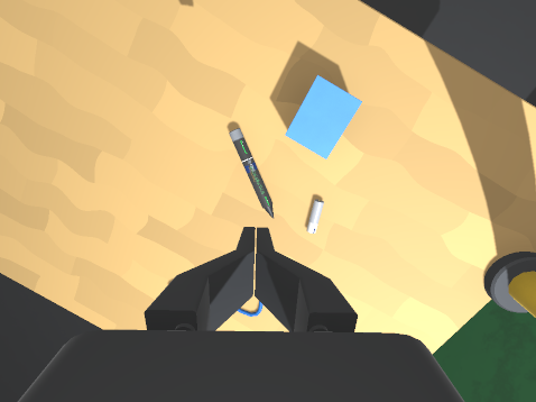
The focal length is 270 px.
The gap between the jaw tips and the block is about 22 centimeters.
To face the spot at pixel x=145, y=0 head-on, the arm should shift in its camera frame up.
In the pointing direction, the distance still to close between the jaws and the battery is 24 centimeters.
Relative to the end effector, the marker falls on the left.
